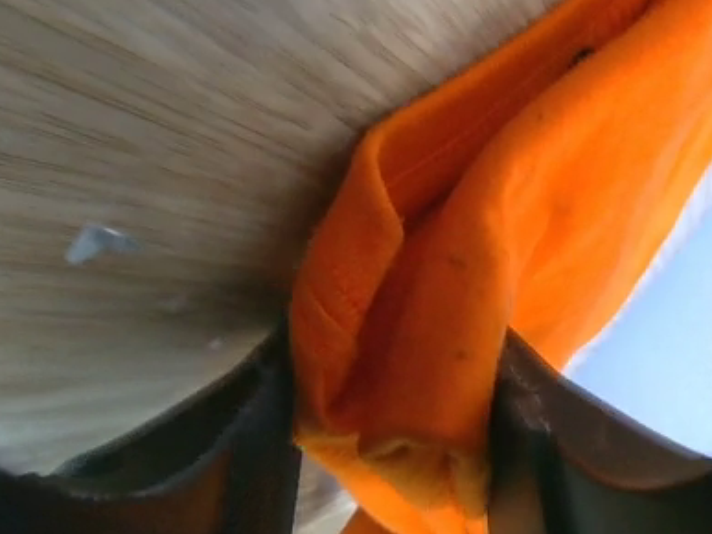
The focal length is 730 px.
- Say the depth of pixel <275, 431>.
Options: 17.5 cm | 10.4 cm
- 10.4 cm
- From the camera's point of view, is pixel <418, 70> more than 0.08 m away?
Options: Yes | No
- Yes
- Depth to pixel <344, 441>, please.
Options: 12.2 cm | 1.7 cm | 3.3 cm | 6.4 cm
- 12.2 cm
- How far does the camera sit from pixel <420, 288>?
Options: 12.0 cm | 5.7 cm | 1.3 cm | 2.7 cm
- 12.0 cm
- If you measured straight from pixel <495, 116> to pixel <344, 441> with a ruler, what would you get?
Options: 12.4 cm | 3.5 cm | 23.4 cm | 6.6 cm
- 6.6 cm
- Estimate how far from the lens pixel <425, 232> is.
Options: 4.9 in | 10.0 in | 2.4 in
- 4.9 in
